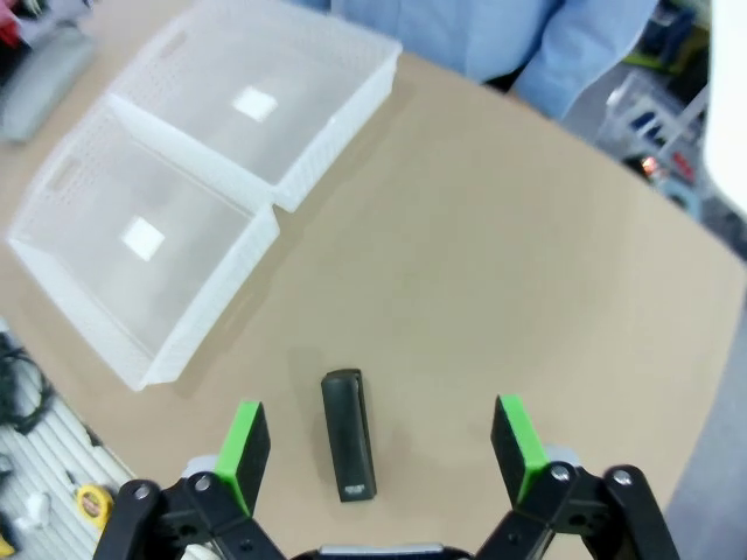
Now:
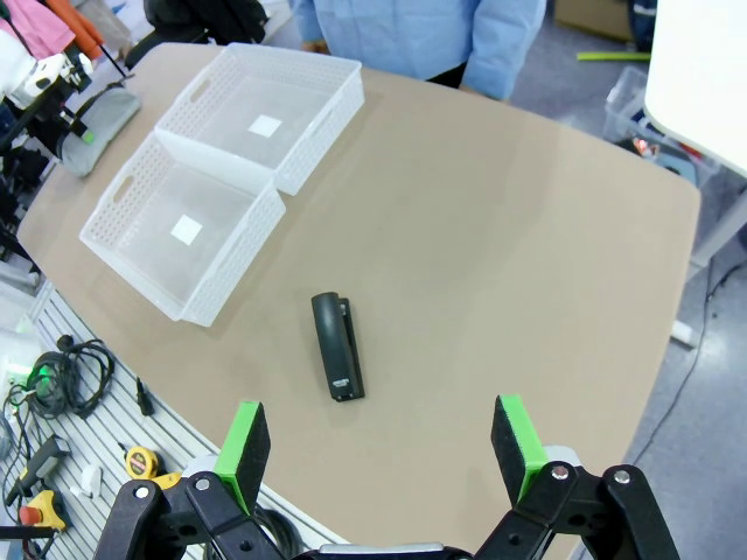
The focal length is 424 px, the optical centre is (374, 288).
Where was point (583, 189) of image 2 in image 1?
[642, 257]
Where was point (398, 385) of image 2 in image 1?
[418, 482]
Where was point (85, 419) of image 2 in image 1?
[27, 436]
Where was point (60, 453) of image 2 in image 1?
[2, 471]
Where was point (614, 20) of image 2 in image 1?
hidden
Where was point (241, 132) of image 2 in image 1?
[222, 108]
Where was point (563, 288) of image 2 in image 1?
[610, 378]
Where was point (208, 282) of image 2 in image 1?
[178, 340]
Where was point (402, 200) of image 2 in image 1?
[435, 241]
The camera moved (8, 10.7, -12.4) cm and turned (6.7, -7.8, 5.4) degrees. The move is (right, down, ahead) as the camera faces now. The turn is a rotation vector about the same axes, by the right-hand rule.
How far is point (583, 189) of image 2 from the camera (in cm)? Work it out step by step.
Match in image 1: (642, 257)
Lens distortion: too large to triangulate
Depth by eye ≈ 48.8 cm
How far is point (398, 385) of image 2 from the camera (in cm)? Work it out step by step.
Match in image 1: (418, 482)
Lens distortion: too large to triangulate
Depth by eye ≈ 45.5 cm
